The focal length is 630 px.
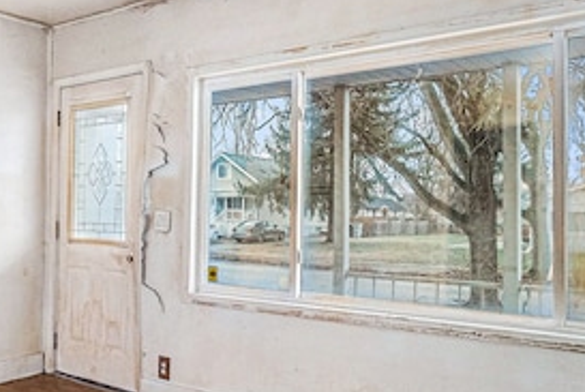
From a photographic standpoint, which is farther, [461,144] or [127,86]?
[127,86]

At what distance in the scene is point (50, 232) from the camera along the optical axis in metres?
4.68

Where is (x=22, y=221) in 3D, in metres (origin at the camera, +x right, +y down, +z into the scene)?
(-2.05, 0.19, 4.52)

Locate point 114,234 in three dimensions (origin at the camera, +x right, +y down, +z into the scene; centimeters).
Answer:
(-128, 28, 438)

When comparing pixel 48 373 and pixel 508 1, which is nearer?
pixel 508 1

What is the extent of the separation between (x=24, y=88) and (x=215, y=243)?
1957 mm

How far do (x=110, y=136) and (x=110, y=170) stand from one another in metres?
0.25

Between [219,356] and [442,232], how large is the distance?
150 cm

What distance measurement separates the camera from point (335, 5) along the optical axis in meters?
3.57

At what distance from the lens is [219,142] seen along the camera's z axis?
160 inches

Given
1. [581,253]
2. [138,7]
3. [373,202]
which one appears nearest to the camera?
[581,253]

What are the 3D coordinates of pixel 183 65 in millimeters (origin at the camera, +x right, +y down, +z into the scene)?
(-728, -845, 4089)

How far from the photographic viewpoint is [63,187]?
4633mm

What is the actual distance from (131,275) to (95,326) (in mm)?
532

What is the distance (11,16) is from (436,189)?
3.23 meters

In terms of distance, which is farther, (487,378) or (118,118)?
(118,118)

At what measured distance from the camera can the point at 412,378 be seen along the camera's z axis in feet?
10.6

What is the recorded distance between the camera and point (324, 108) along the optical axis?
3.74 meters

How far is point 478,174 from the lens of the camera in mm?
3271

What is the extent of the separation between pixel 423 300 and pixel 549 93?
1.13 m

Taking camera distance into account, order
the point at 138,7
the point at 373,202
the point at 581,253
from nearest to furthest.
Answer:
the point at 581,253 → the point at 373,202 → the point at 138,7

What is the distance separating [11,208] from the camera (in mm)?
4443

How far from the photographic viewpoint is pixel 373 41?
3.44 meters
